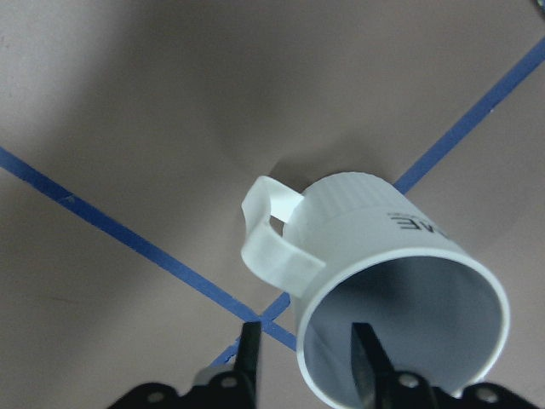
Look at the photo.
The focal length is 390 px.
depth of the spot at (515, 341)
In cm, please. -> ~28.3 centimeters.
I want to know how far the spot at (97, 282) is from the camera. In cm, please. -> ~23.8 centimeters.
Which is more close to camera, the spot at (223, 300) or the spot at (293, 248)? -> The spot at (293, 248).
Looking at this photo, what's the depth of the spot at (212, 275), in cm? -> ~24.2 centimeters.
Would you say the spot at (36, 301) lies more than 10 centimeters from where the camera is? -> Yes.
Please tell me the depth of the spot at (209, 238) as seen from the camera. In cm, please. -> ~23.2 centimeters.
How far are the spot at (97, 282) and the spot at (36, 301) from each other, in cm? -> ~4.0 centimeters.
